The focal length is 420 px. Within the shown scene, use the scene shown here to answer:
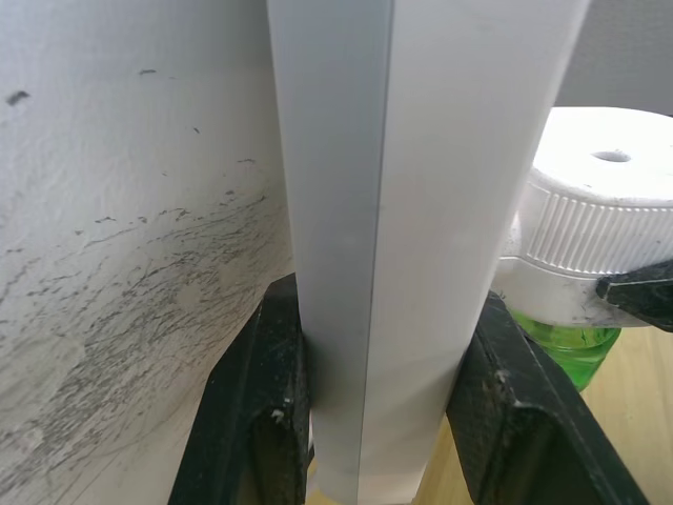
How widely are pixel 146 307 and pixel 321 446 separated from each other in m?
0.048

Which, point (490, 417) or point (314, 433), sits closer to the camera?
point (490, 417)

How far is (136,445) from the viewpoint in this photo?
11.0 centimetres

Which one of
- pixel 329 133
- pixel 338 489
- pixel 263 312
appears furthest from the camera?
pixel 338 489

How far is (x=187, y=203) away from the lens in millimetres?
87

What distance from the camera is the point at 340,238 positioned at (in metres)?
0.054

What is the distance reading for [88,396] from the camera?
88 mm

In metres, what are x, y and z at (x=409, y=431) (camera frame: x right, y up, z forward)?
(0.014, -0.035, 0.079)

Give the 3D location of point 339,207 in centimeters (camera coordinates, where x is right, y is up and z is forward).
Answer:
(0.0, 0.5, 5.3)

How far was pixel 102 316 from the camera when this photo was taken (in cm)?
8.2

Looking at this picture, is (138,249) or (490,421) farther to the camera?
(138,249)

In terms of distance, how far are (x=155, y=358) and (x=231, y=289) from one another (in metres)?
0.026

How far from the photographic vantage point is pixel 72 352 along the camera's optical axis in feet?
0.261

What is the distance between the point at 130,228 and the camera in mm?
79

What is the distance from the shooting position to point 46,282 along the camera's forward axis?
6.9 cm

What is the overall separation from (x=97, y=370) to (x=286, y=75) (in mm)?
75

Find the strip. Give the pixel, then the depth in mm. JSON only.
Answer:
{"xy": [421, 190], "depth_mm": 51}
